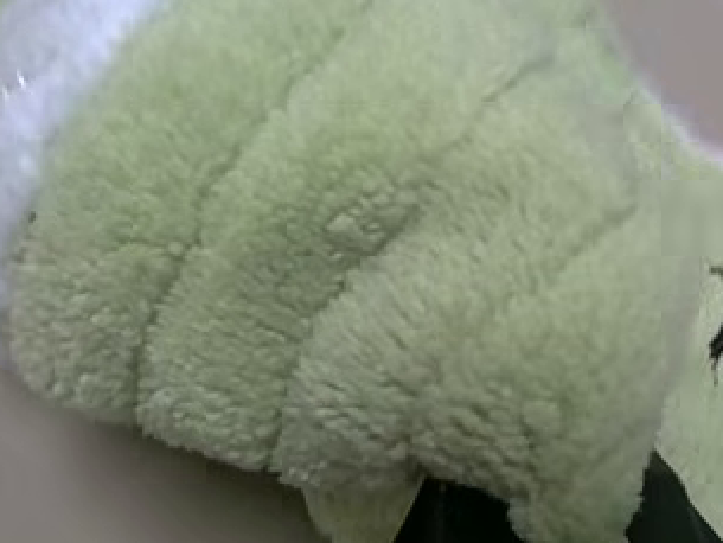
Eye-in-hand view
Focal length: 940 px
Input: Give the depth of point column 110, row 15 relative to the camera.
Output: Point column 110, row 15 lies at roughly 3.6 inches from the camera.
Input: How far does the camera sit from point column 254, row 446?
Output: Relative to the camera, point column 254, row 446 sits at a depth of 3.3 inches.
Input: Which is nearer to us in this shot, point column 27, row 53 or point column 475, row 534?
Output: Of point column 27, row 53 and point column 475, row 534, the lower depth value goes to point column 475, row 534.
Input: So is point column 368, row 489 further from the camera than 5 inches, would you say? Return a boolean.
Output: False
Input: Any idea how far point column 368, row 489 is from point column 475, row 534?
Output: The 3D distance between point column 368, row 489 and point column 475, row 534 comes to 0.7 inches.
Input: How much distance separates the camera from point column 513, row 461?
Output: The distance between the camera and point column 513, row 461 comes out to 2.6 inches.
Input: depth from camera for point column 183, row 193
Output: Point column 183, row 193 appears at a camera distance of 3.2 inches.
